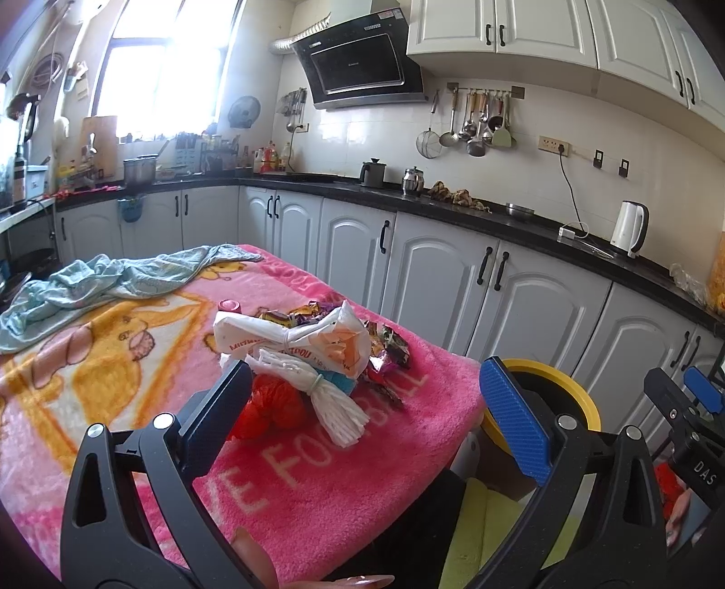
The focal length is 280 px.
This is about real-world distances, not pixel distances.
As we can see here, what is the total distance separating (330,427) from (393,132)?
1.671m

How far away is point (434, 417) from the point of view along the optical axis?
302 millimetres

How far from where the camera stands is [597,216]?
91.7cm

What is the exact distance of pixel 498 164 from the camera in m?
1.183

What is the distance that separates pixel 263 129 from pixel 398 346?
8.056ft

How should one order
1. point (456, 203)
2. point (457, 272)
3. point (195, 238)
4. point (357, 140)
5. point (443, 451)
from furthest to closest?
point (357, 140) → point (195, 238) → point (456, 203) → point (457, 272) → point (443, 451)

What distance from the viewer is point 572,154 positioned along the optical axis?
36.34 inches

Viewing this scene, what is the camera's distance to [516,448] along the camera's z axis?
7.4cm

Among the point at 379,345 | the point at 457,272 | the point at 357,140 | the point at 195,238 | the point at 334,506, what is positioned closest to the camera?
the point at 334,506

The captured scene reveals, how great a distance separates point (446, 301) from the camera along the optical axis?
963 mm

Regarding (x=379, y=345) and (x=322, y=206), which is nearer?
(x=379, y=345)

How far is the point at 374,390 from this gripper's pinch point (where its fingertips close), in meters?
0.234

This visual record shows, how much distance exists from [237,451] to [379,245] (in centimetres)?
94.8

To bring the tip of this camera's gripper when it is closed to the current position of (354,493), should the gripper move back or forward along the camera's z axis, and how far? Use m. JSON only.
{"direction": "forward", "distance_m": 0.073}

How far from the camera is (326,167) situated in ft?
6.227

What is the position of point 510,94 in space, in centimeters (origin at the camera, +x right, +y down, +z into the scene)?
(75.3, -98.7, 101.6)

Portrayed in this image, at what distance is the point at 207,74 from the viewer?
1.511 meters

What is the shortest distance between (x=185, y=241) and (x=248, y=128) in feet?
3.951

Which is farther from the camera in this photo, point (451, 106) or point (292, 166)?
point (292, 166)

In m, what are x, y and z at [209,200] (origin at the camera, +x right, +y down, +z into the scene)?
(-0.986, -0.567, 1.547)

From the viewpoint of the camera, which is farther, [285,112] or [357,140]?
[285,112]

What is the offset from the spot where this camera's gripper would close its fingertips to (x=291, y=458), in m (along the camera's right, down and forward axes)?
(-0.069, 0.132, 0.099)

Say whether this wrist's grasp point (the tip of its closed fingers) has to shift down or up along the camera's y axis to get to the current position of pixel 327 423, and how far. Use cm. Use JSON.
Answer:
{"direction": "down", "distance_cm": 9.4}

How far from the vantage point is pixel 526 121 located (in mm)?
1020

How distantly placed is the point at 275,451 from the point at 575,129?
156.4cm

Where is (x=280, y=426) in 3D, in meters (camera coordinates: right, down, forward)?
(-0.082, 0.138, 0.248)

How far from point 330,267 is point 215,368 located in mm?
994
